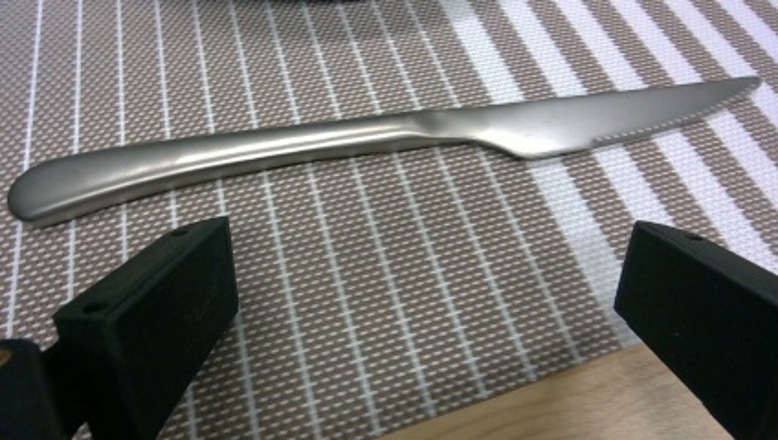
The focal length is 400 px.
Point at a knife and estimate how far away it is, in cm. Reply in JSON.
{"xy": [367, 145], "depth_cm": 11.6}
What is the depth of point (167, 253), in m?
0.07
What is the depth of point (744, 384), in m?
0.06
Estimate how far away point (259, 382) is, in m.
0.09
